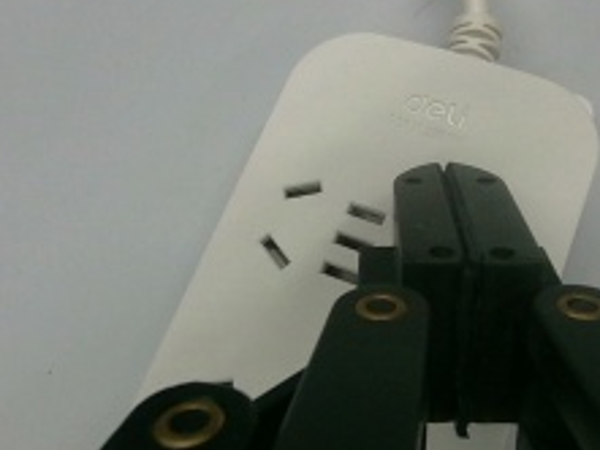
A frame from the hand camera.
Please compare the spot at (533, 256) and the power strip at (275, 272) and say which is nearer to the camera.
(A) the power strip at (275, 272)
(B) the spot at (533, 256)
B

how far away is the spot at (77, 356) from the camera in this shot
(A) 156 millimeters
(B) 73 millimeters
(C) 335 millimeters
A

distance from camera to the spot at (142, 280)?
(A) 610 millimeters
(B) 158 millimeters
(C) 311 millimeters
B

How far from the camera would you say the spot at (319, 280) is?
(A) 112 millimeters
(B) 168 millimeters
A

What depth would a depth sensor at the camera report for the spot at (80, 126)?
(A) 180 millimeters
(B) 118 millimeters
A

